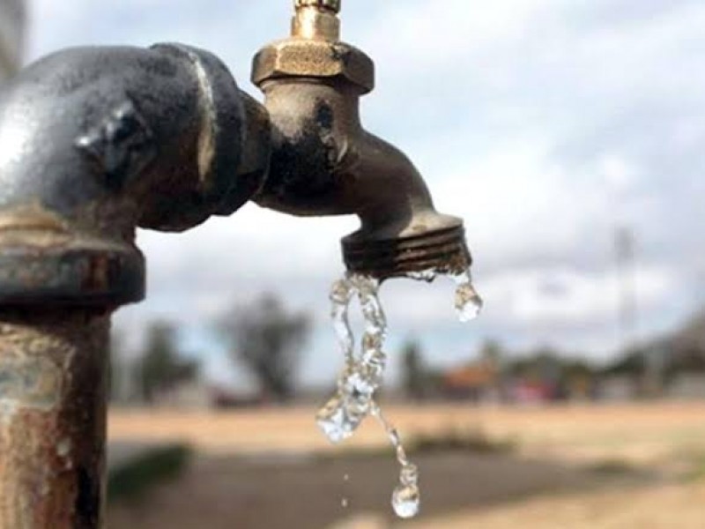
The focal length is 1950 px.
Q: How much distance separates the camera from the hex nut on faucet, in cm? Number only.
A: 42.0
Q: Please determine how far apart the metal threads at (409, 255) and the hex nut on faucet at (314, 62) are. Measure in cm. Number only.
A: 4.6
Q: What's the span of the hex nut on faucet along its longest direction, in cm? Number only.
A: 2.6
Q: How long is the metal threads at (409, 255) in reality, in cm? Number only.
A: 2.7
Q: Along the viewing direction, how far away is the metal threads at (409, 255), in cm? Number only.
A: 41.9
